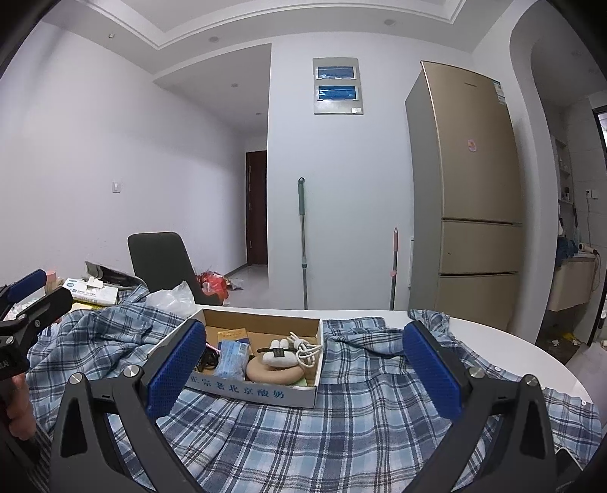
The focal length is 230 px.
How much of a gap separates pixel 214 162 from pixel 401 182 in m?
2.73

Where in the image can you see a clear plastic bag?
(170, 300)

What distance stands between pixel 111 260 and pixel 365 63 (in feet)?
8.14

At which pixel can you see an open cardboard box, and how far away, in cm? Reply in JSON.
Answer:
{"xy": [250, 391], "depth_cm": 23.7}

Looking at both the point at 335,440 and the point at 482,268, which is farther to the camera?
the point at 482,268

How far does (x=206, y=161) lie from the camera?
2.91 m

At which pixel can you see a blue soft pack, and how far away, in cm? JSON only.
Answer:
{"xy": [233, 359], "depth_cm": 27.9}

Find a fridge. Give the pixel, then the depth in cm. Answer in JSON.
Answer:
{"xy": [474, 190], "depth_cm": 84.1}

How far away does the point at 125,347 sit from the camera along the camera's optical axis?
285 mm

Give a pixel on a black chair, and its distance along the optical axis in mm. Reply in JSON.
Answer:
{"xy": [163, 262], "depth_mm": 972}

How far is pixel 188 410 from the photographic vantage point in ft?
0.69

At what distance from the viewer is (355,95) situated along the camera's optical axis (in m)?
1.33

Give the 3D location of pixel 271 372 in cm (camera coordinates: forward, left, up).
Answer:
(27.3, 4.2, -16.5)

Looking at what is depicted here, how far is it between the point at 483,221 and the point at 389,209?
2.088ft

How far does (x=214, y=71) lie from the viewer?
5.574ft

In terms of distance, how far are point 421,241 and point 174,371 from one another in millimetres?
1365

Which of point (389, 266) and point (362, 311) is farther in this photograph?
point (389, 266)

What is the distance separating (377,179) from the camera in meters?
1.39

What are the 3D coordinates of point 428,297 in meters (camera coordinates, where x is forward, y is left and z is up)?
(1.064, -0.649, -0.261)

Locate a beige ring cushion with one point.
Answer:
(273, 374)

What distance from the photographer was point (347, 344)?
0.39m

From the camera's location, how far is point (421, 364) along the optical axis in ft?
0.28

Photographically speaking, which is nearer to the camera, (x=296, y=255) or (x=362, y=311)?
(x=362, y=311)
